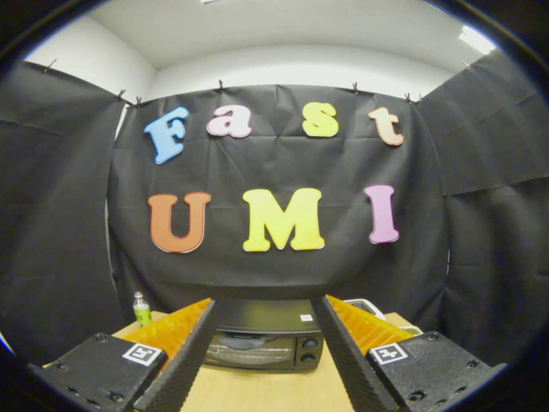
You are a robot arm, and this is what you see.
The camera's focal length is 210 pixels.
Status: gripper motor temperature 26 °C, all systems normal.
Guess how far the green bottle at (142,309) is from the lens. (Unit: cm)
Answer:
51.9 centimetres
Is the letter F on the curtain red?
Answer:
No, the F is blue.
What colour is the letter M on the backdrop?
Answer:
The letter M is yellow.
The surface at (297,113) vs the black toaster oven at (267,335): is the first one nearer the camera? (yes/no)
Answer:
no
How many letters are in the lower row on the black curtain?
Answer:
There are three letters in the lower row.
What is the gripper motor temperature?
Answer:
26 °C
